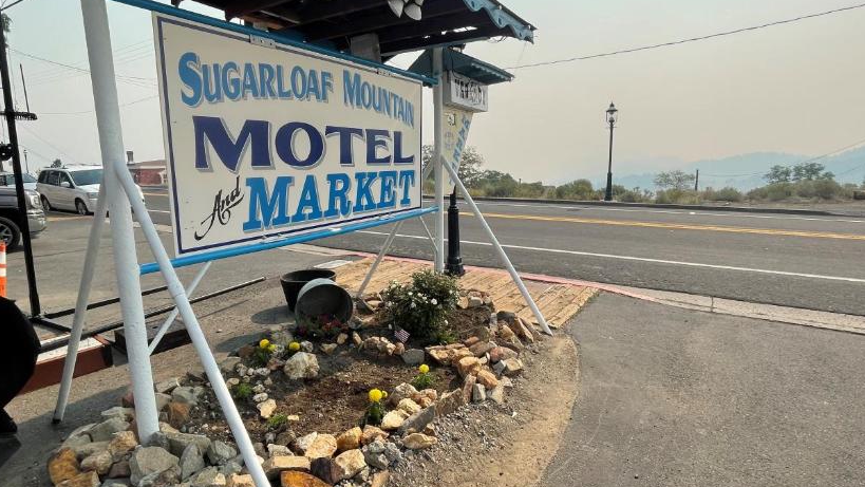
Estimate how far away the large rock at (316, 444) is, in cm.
230.9
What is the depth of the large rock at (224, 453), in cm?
219.7
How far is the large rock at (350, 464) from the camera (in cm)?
222.9
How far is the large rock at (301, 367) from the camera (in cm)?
319.9
